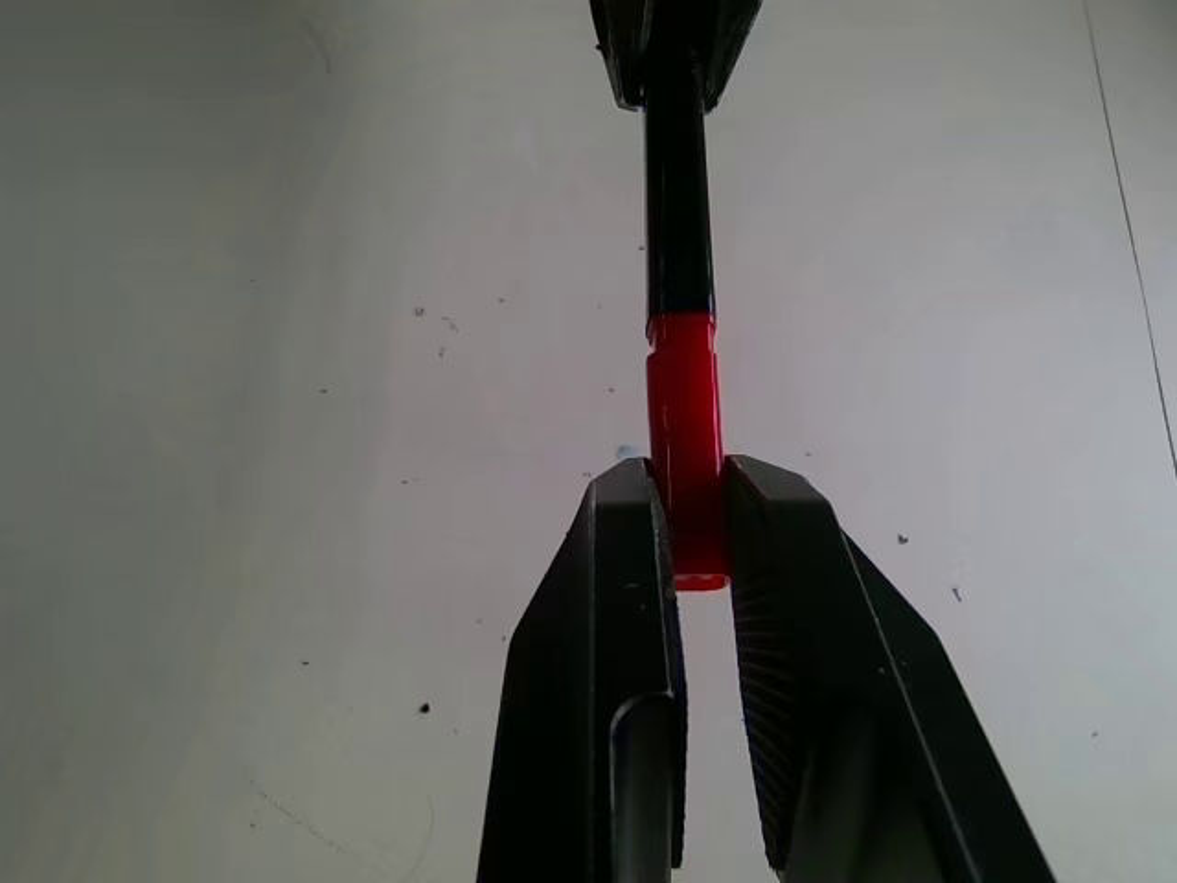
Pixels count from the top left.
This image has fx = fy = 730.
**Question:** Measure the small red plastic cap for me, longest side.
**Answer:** Judging from the image, the small red plastic cap is about 0.039 meters long.

